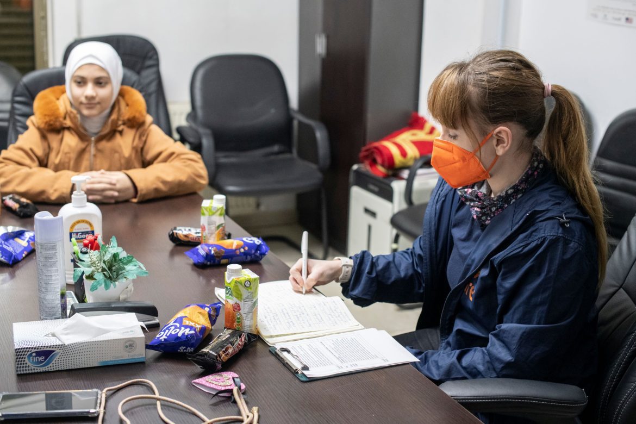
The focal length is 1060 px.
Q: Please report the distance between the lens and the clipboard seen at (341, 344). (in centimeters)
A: 191 centimeters
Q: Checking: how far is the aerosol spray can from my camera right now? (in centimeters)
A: 188 centimeters
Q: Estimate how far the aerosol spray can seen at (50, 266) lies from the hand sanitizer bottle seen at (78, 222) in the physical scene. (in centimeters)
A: 24 centimeters
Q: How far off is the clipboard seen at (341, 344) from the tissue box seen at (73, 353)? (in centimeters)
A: 47 centimeters
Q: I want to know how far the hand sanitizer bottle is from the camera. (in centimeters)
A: 211 centimeters
